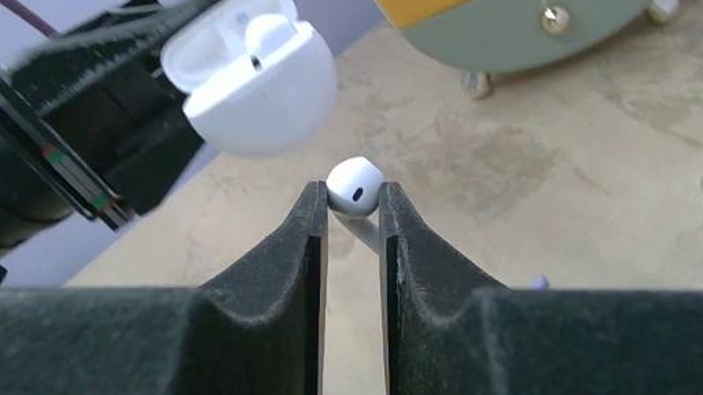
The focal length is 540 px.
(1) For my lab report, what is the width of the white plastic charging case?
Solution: about 4.8 centimetres
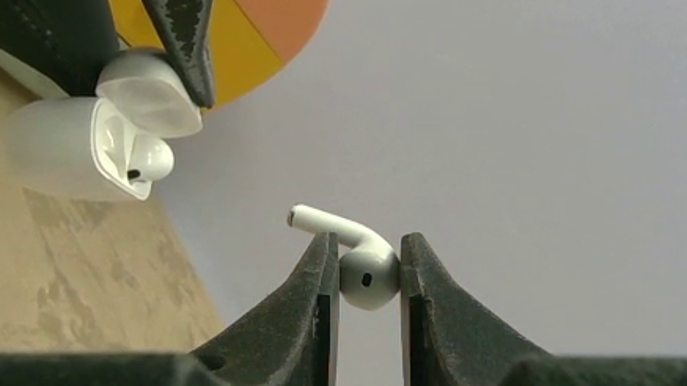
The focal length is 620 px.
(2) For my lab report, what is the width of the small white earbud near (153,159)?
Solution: about 1.3 centimetres
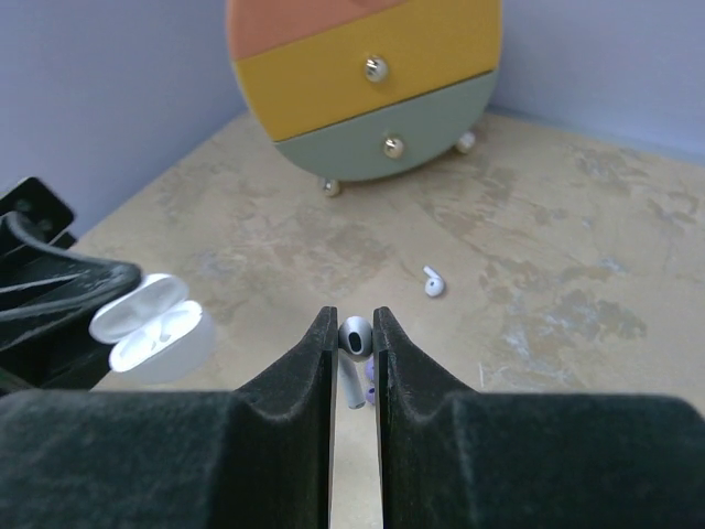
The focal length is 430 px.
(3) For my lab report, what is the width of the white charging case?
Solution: about 4.8 centimetres
